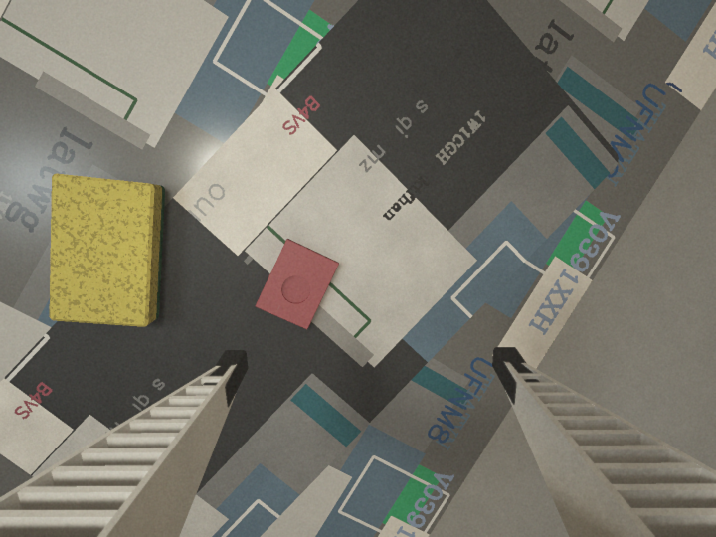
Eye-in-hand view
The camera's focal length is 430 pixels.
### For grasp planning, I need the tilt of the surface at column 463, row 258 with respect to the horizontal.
0°.

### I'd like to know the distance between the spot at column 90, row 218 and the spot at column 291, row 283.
15 centimeters.

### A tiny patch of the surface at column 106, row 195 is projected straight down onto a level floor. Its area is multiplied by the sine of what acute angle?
90°.

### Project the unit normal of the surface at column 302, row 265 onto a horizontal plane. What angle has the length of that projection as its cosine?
90°.

